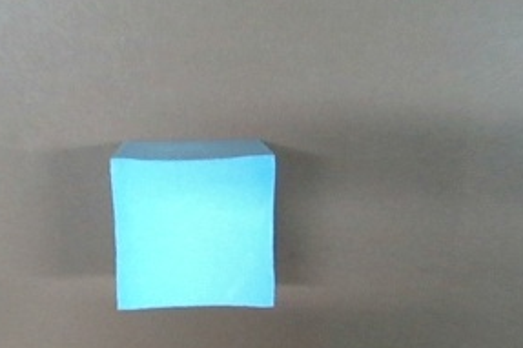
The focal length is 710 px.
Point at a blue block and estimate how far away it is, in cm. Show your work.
Pixel: (194, 201)
Edges: (116, 225), (272, 223)
Size in pixels = √((272 − 116)² + (225 − 223)²) = 156 px
Real size ≈ 5.9 cm
Distance from the camera = focal length × real size / size in pixels = 710 × 5.9 / 156 = 26.9 cm
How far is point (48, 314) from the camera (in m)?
0.339
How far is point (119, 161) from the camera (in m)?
0.261
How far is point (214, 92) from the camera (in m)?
0.313
